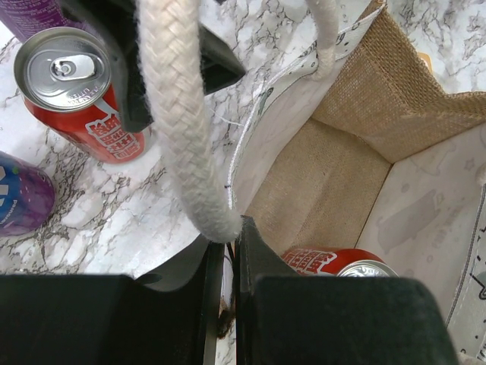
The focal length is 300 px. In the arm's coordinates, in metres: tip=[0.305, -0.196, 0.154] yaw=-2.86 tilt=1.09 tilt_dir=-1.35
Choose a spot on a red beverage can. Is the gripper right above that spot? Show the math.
Red beverage can: pixel (358, 262)
Spot straight below the gripper: (219, 236)
Offset right in the image ≈ 0.079 m
Offset up in the image ≈ -0.021 m
Image right, in the arm's axes = (cos(yaw), sin(yaw)) = (cos(-2.86), sin(-2.86)) = (-0.961, -0.278)
Image up, in the arm's axes = (-sin(yaw), cos(yaw)) = (0.278, -0.961)
Move = offset right × image right + offset up × image up = 0.079 × (-0.961, -0.278) + (-0.021) × (0.278, -0.961) = (-0.082, -0.002) m
New position = tip + move = (0.305, -0.196) + (-0.082, -0.002) = (0.223, -0.198) m
Length of the move = √((-0.082)² + (-0.002)²) = 0.082 m
Lined up (within 0.02 m)? 0.082 ≥ 0.02, so no
